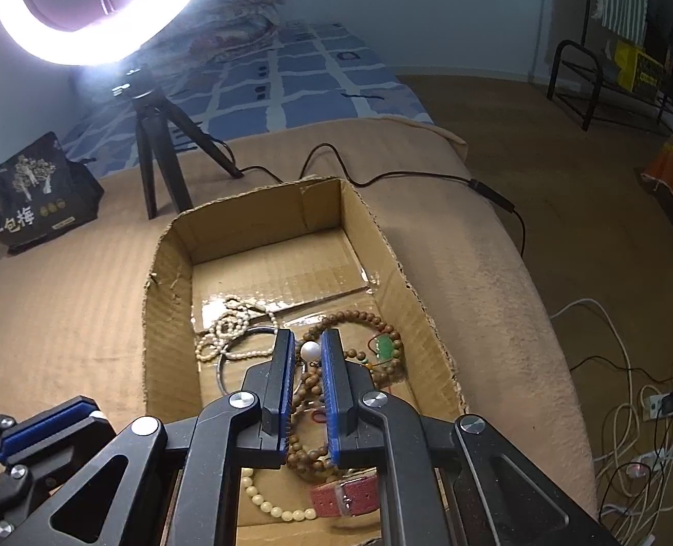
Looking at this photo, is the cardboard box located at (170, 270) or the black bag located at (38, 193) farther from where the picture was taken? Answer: the black bag
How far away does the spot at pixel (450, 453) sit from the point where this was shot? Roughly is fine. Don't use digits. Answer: seven centimetres
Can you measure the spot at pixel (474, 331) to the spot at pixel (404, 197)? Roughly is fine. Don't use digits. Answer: seventeen centimetres
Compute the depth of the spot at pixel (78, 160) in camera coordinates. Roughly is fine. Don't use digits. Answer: fifty-one centimetres
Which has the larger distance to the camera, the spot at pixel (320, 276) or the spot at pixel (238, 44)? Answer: the spot at pixel (238, 44)
